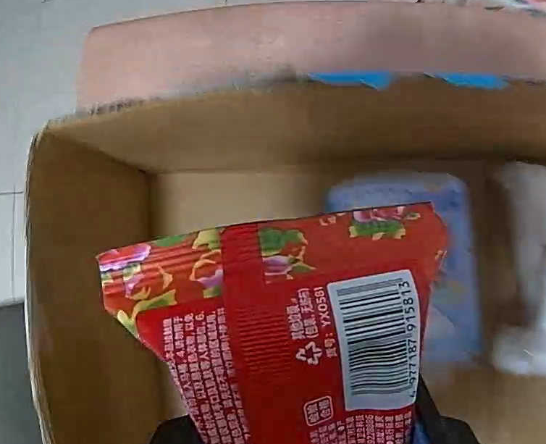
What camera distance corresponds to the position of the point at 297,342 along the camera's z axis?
3.49 inches

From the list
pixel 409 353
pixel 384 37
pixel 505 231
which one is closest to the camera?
pixel 409 353

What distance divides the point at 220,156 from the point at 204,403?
156 millimetres

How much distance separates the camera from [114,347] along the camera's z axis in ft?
0.698

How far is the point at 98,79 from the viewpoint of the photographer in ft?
0.919

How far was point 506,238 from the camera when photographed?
225mm

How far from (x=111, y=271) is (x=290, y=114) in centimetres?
9.9

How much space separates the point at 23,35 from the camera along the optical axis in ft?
3.745

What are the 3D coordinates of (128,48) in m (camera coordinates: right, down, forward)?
(-0.101, -0.121, 0.279)

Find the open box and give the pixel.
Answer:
(90, 292)

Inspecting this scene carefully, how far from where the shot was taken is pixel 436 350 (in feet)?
0.674

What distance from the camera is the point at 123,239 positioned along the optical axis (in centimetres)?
22.9

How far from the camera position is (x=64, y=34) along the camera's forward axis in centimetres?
111.6

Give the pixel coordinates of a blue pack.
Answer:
[446,278]

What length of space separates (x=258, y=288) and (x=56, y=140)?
0.131 metres

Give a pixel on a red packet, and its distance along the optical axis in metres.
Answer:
(301, 386), 0.089 metres

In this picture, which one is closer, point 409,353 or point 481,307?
point 409,353

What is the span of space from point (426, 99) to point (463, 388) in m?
0.173

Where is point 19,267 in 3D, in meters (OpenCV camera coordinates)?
(-0.714, 0.111, 1.100)

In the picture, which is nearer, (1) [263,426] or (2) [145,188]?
(1) [263,426]
